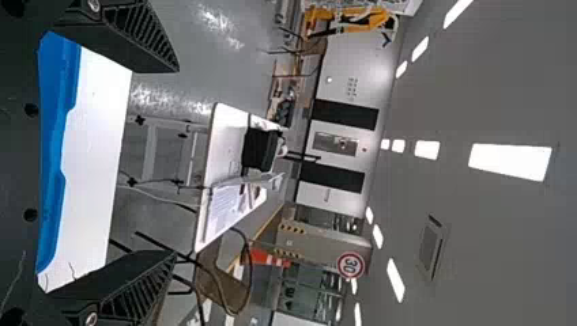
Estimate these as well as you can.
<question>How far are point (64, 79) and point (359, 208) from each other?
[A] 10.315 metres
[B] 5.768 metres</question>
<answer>[A] 10.315 metres</answer>
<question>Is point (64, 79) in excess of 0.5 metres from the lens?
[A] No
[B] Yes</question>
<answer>[A] No</answer>
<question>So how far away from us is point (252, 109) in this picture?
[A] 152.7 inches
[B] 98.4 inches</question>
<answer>[A] 152.7 inches</answer>
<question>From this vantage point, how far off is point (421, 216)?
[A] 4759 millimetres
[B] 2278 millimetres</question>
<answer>[A] 4759 millimetres</answer>
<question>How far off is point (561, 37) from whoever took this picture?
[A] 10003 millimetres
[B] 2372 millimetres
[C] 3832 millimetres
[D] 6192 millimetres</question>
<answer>[B] 2372 millimetres</answer>
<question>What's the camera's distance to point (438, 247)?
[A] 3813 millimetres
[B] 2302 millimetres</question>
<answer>[A] 3813 millimetres</answer>
